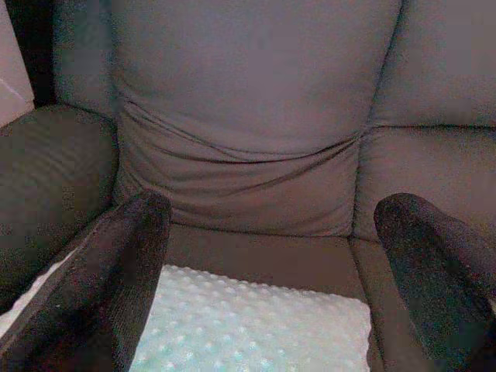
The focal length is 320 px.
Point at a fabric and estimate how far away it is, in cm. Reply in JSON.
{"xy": [245, 96], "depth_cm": 54.3}
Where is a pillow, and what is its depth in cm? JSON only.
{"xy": [81, 323], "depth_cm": 5.3}
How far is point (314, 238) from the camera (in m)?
0.633
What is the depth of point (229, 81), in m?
0.534
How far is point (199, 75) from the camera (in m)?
0.534
